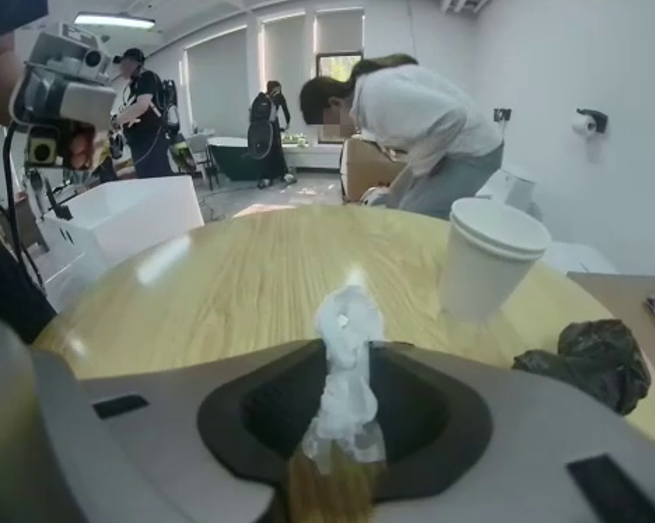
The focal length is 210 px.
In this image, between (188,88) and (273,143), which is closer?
(273,143)

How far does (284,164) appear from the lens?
2665 mm

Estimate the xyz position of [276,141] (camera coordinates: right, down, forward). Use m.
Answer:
(-0.657, -1.446, 2.339)

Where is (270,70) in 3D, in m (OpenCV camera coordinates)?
(-0.938, -2.807, 2.416)

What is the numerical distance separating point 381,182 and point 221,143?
7.787 feet

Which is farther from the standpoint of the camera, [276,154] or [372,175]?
[276,154]

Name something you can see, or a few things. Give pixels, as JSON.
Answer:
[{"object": "crumpled black bag", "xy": [594, 360]}, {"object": "white paper cup", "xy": [491, 255]}, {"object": "crumpled white tissue", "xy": [347, 371]}]

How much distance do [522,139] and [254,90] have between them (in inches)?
136.26

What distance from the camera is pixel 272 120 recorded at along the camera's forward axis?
207.0cm

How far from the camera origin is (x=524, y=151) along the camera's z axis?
42.63 inches

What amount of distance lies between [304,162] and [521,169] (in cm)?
282.2

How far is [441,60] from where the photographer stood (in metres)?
1.703

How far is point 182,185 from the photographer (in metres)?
1.161

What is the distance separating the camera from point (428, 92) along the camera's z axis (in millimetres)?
445

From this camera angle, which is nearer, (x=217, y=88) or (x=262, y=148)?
(x=262, y=148)

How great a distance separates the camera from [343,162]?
6.289ft

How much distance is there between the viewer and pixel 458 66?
5.456ft

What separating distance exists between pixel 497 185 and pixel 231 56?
395.2 cm
